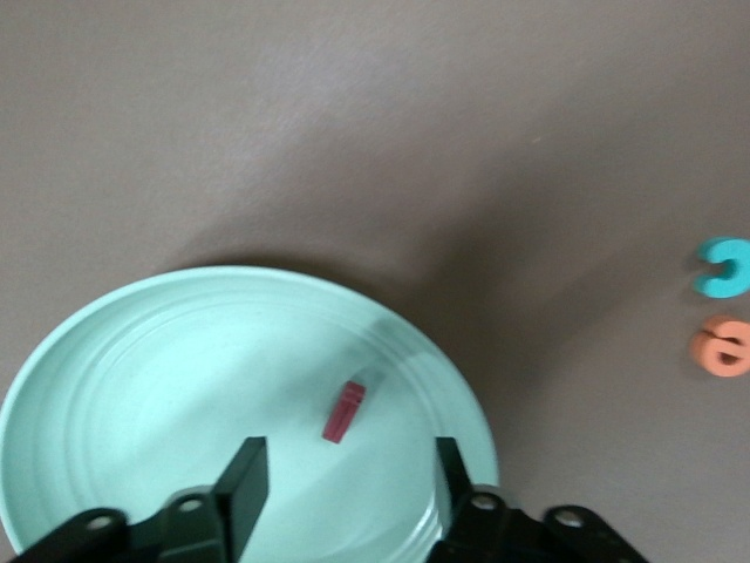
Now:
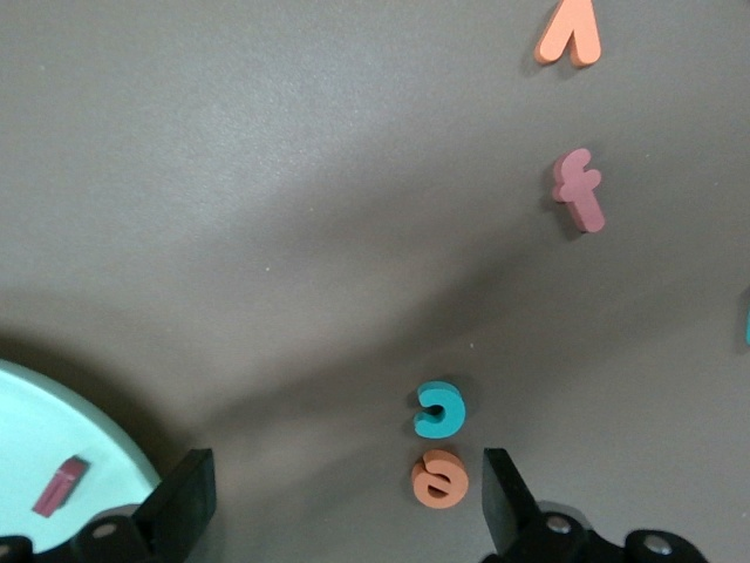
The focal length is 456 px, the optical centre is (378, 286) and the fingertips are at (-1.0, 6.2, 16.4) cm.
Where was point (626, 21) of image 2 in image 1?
out of view
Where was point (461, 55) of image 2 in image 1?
out of view
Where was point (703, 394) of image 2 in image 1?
out of view
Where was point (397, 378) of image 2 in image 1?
[674, 240]
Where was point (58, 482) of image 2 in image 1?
[344, 408]
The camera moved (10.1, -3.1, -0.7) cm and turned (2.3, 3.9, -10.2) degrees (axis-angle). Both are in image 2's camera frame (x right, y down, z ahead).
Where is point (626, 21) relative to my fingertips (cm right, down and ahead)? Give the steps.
Same point in image 1: out of view, so can't triangulate
Depth ≈ 16.8 cm
Right of the camera ≈ 9.2 cm
Down from the camera ≈ -9.9 cm
From the fingertips = (right, down, depth) - fingertips = (9.2, -9.9, 16.8) - (-1.0, 6.2, 16.4) = (10.2, -16.1, 0.4) cm
Between the fingers? no
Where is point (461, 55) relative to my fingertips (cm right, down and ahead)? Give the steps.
Same point in image 1: out of view, so can't triangulate
Depth ≈ 16.8 cm
Right of the camera = (x - centre x) * depth / focal length = (461 - 378) * 16.8 / 456 = 3.1 cm
Down from the camera = (y - centre y) * depth / focal length = (55 - 286) * 16.8 / 456 = -8.5 cm
From the fingertips = (right, down, depth) - fingertips = (3.1, -8.5, 16.8) - (-1.0, 6.2, 16.4) = (4.1, -14.7, 0.4) cm
Between the fingers? no
